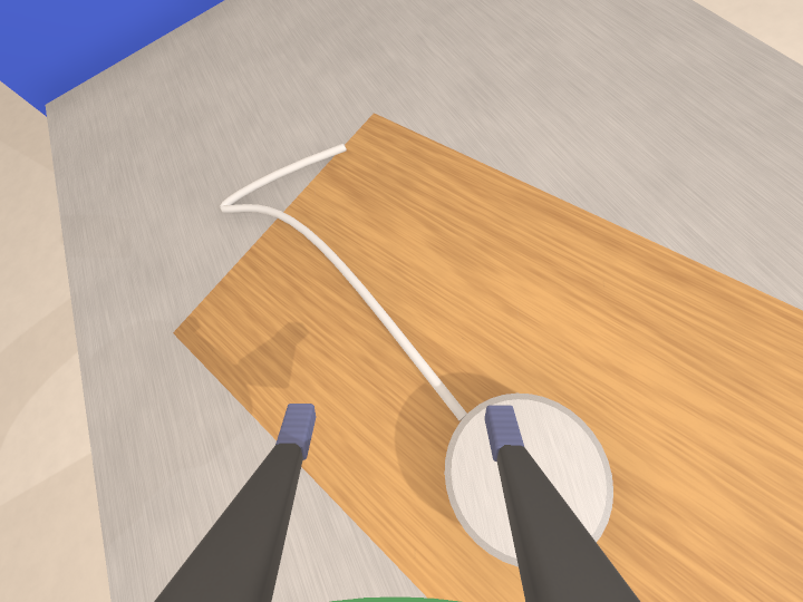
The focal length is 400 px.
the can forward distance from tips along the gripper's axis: 0.03 m
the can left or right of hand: right
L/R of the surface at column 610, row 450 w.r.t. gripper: right
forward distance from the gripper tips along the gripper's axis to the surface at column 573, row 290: 0.14 m
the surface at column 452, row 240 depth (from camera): 0.31 m
